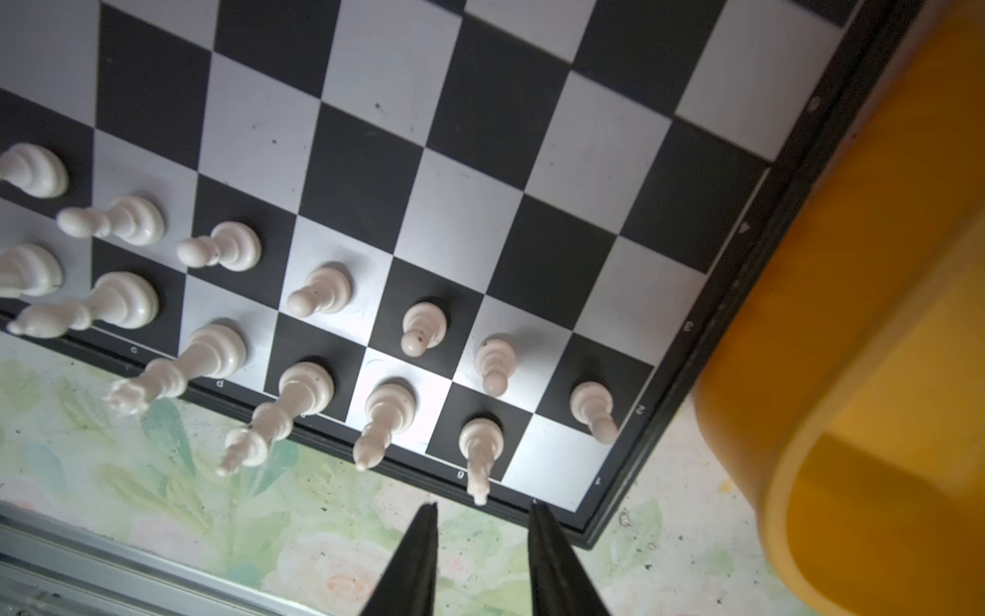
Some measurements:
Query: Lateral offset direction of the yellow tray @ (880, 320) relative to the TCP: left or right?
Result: right
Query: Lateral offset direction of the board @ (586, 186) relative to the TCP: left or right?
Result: right
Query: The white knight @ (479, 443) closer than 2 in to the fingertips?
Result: yep
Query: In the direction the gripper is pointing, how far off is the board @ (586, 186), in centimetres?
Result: 6.0 cm
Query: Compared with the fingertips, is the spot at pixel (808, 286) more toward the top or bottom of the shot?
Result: top
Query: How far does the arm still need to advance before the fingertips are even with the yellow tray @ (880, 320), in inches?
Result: 0.4 in
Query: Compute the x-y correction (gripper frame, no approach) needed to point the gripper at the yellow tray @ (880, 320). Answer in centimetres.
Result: right 9.5 cm / up 5.2 cm
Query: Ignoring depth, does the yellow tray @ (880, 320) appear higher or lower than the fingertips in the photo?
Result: higher
